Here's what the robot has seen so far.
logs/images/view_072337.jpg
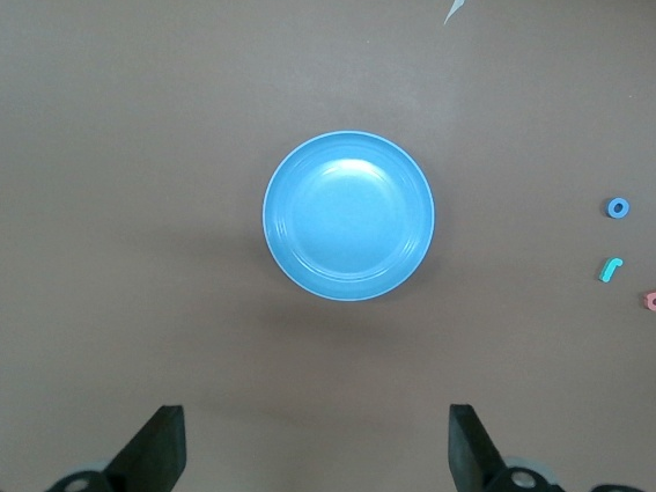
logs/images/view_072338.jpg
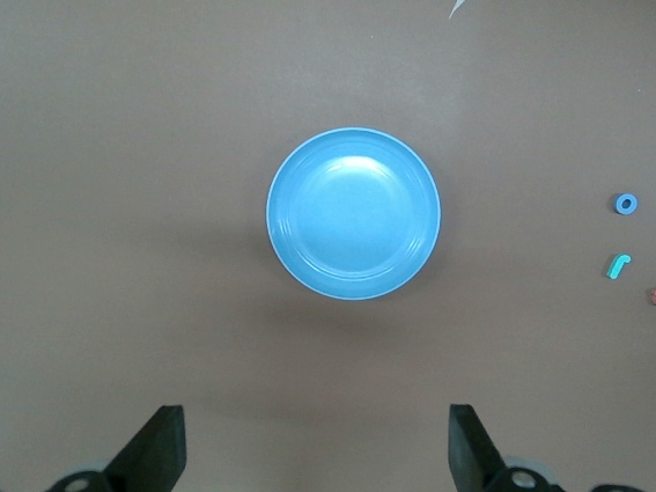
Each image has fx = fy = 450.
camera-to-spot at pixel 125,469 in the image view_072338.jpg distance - 116 millimeters
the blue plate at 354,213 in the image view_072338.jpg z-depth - 525 millimeters
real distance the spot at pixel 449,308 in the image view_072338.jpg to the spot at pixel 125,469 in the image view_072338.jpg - 481 millimeters
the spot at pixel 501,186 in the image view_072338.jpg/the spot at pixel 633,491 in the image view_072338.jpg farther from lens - The spot at pixel 501,186 in the image view_072338.jpg
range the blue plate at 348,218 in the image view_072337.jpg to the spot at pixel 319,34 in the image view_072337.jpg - 210 millimeters
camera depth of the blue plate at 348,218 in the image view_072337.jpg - 533 millimeters
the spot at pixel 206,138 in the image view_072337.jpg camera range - 529 millimeters
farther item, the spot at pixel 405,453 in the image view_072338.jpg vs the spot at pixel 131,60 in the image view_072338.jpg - The spot at pixel 405,453 in the image view_072338.jpg
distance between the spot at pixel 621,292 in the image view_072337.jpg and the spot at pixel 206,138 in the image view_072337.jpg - 544 millimeters
